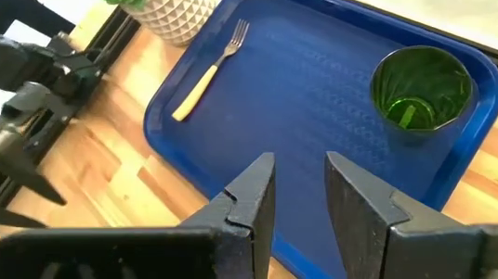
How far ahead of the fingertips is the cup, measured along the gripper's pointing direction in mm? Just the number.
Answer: 251
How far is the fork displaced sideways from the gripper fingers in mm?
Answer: 121 to the left
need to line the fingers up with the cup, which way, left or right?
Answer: right
